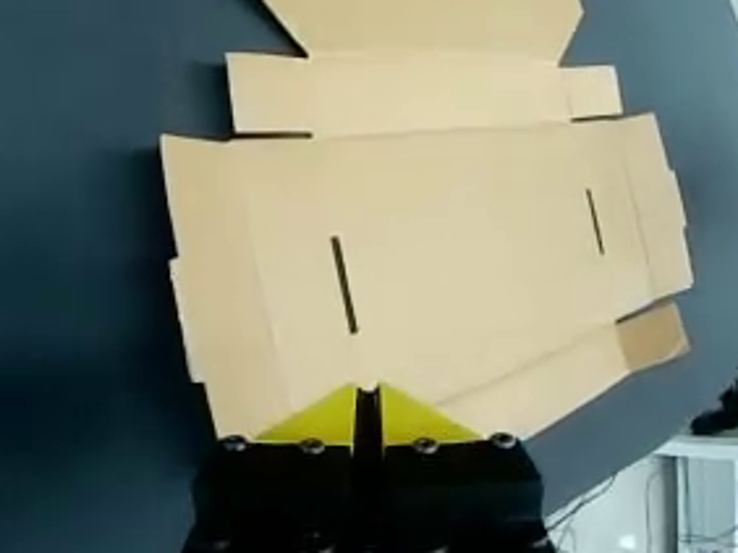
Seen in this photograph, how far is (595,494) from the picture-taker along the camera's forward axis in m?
1.46

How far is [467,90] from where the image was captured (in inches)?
11.60

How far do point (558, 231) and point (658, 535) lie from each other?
1846 mm

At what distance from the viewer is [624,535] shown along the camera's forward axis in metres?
1.53

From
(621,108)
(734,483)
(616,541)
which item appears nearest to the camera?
(621,108)

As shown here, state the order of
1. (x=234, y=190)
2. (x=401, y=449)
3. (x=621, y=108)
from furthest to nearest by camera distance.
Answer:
(x=621, y=108)
(x=234, y=190)
(x=401, y=449)

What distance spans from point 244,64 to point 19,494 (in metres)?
0.20

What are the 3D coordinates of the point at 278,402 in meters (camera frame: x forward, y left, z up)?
(0.222, 0.037, -0.052)

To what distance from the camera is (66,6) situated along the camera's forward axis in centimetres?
18.9

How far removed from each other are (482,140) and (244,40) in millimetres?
142

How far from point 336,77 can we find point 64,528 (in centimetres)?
23.5

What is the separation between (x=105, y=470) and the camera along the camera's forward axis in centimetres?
19.0

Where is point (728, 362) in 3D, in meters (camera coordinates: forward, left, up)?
(0.446, -0.341, -0.097)

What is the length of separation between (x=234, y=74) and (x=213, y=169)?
0.139 ft

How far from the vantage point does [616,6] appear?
399 millimetres

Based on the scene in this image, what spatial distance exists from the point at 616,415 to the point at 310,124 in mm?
276

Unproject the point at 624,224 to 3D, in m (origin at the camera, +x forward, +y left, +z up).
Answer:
(0.360, -0.180, 0.032)

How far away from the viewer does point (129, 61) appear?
8.02 inches

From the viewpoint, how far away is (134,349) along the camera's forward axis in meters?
0.20

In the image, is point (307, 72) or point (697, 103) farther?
point (697, 103)

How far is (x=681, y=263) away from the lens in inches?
14.19

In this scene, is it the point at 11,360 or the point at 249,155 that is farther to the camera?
the point at 249,155

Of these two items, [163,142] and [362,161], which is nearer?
[163,142]
